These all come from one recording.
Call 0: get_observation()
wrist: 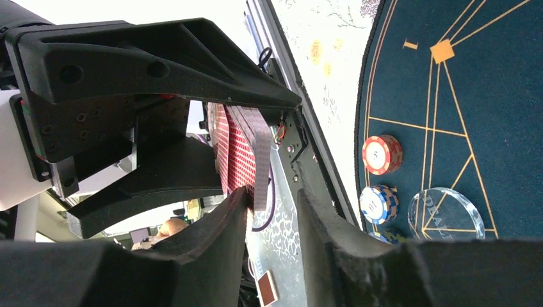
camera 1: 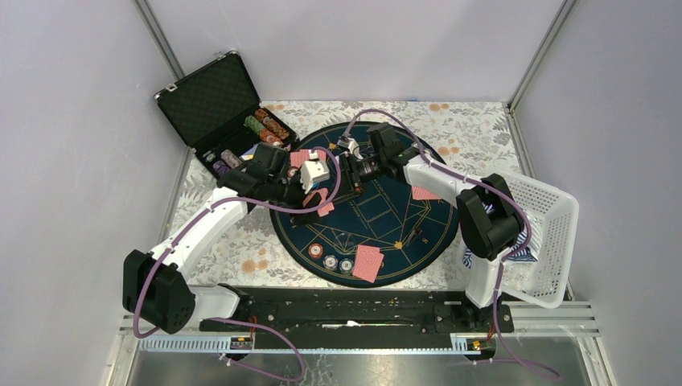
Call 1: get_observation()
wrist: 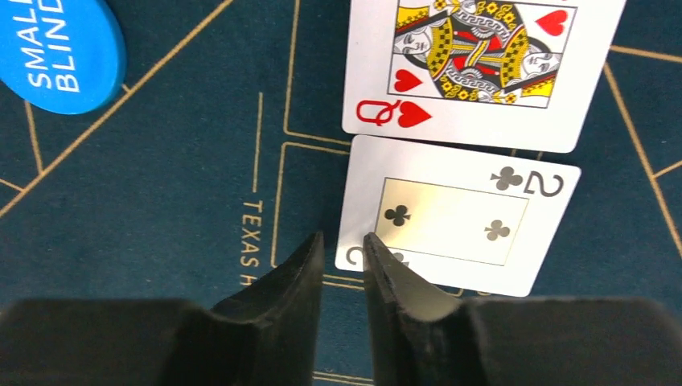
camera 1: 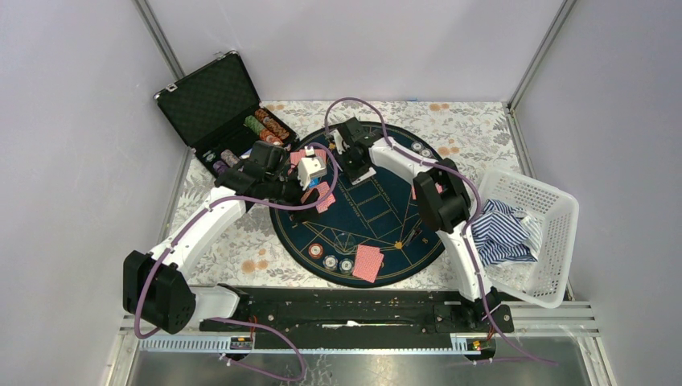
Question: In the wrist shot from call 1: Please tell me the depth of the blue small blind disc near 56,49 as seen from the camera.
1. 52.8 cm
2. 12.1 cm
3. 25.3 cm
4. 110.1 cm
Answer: 2. 12.1 cm

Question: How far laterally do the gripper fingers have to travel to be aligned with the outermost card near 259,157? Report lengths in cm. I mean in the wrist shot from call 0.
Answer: Left: 0.6 cm

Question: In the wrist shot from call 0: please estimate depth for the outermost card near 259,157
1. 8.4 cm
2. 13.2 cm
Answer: 2. 13.2 cm

